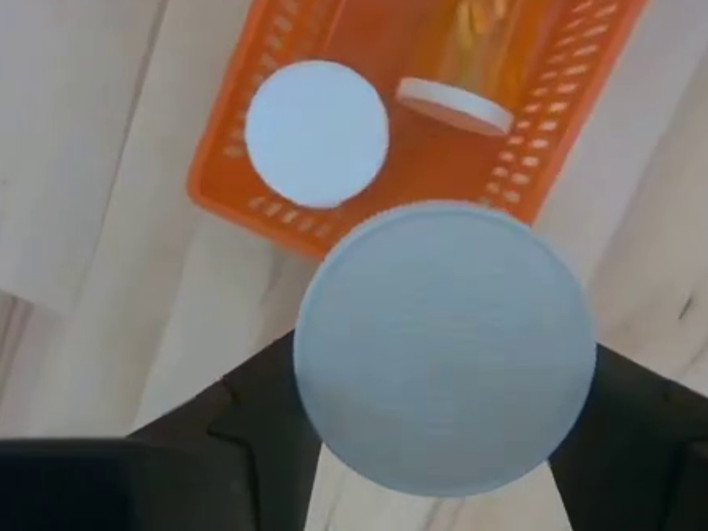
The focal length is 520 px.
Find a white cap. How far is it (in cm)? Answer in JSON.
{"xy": [317, 132], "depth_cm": 16.2}
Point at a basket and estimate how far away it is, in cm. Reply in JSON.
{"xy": [341, 8], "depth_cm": 21.8}
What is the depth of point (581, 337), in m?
0.079
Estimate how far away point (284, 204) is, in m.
0.191
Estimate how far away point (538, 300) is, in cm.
7.8
